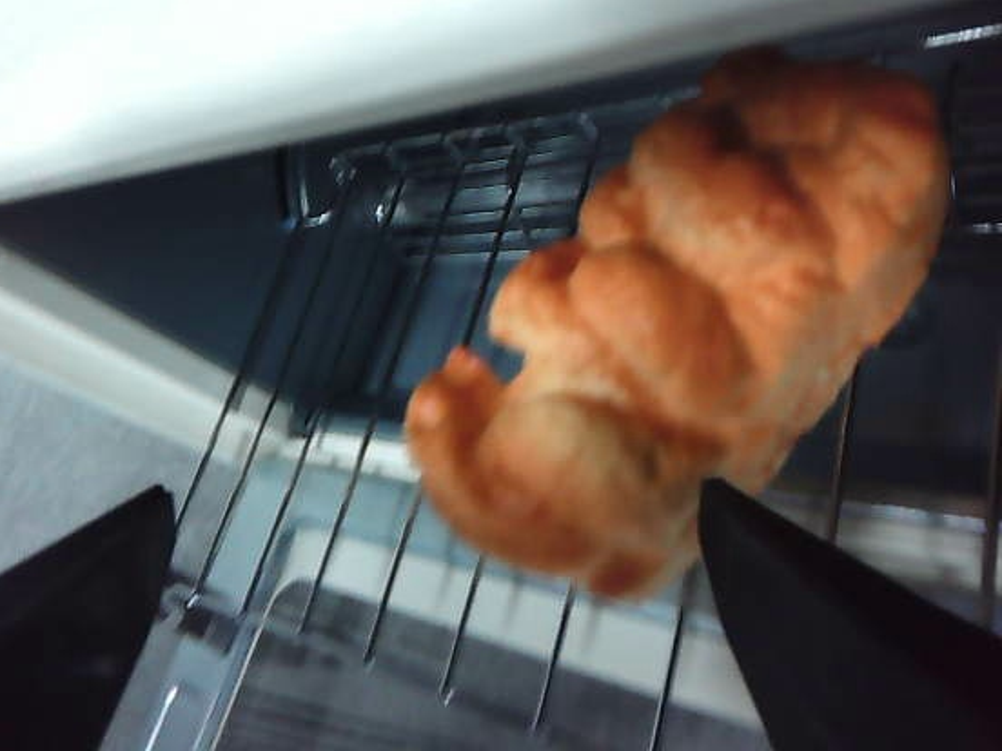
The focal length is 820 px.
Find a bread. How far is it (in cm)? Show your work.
Location: (757, 243)
Endpoints: (496, 553), (886, 73)
Span in the image = √((886 - 496)² + (553 - 73)²) = 618 px
True span ≈ 9.9 cm
Depth = focal length · true span / span in the image = 820 · 9.9 / 618 = 13.1 cm
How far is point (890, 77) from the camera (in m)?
0.130
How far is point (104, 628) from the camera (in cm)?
10.1
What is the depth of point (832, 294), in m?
0.126
